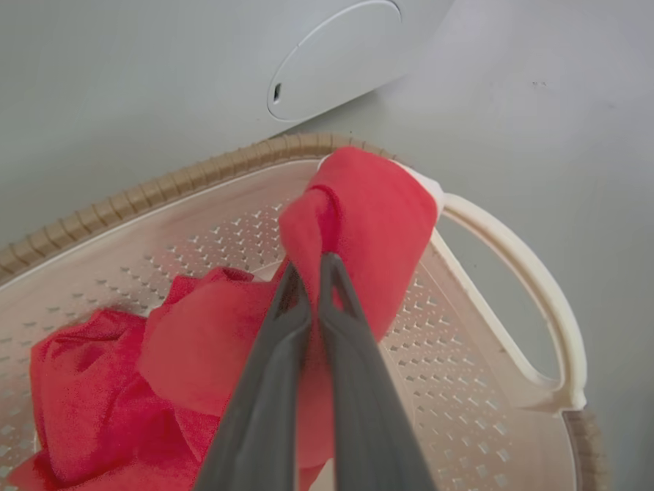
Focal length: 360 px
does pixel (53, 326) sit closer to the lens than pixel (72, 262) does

nope

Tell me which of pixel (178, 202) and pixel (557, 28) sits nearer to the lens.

pixel (178, 202)

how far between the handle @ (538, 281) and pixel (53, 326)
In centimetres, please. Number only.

25.4

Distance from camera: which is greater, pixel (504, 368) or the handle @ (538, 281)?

pixel (504, 368)

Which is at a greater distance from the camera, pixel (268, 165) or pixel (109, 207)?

pixel (268, 165)

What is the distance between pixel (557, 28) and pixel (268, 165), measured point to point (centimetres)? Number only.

47.5

